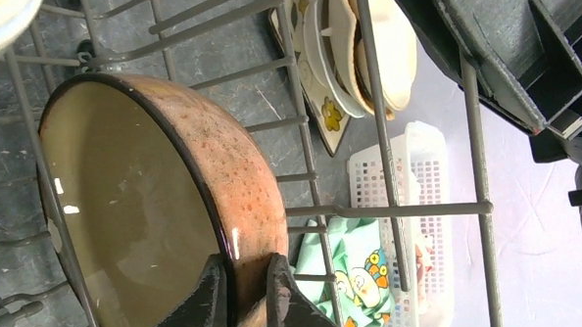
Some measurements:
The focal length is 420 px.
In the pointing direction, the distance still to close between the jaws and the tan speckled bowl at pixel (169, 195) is 4.4 cm.
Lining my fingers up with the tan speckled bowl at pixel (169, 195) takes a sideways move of 3.5 cm to the left.
